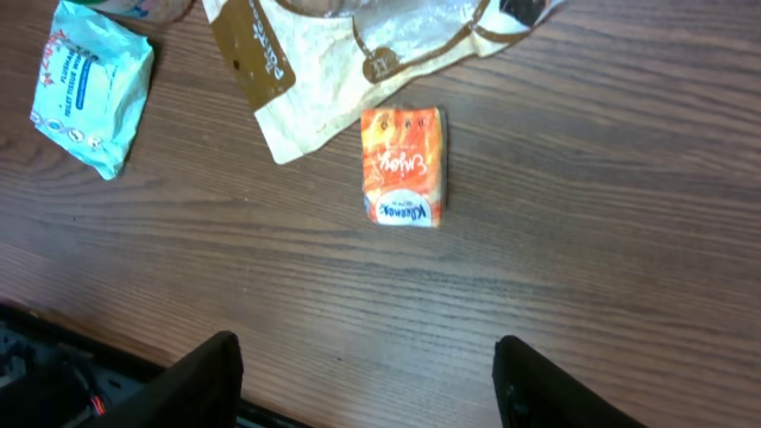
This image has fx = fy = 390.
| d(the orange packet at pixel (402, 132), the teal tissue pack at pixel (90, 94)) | 243 millimetres |
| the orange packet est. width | 52 millimetres |
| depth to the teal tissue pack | 291 millimetres |
